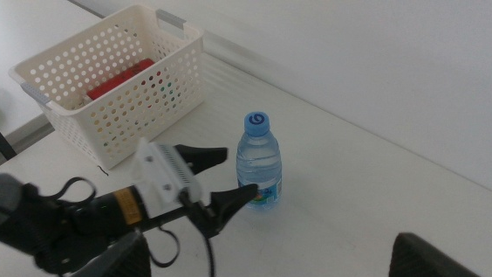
**How much farther forward along the gripper's pointing direction is the bottle than the fingertips in inches? Roughly is fine. Number only.**
15

**gripper axis vs the bottle: inside 2 in? Write 1 for yes and 0 for no.**
0

